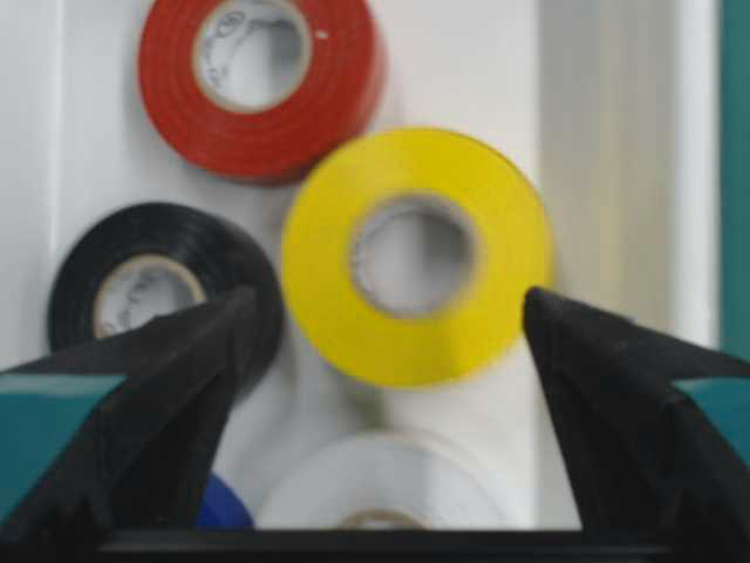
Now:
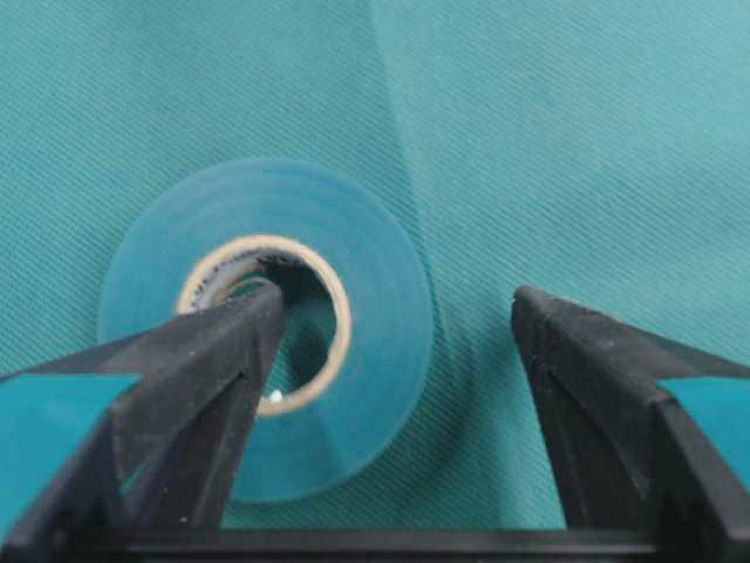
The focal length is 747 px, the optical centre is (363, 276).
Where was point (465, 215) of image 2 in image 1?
out of view
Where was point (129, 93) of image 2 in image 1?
out of view
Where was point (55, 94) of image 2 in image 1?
out of view
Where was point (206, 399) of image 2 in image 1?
on the gripper
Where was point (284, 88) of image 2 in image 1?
out of view
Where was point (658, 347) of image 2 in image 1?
on the gripper
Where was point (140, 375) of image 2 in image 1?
on the gripper
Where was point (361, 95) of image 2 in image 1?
out of view
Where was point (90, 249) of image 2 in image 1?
out of view
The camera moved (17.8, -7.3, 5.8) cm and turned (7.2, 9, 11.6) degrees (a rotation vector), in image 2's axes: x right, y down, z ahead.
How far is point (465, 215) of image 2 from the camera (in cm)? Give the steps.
In image 1: out of view, so can't triangulate
Estimated depth ≈ 17.4 cm
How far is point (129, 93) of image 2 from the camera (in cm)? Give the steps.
In image 1: out of view, so can't triangulate
Estimated depth ≈ 18.4 cm
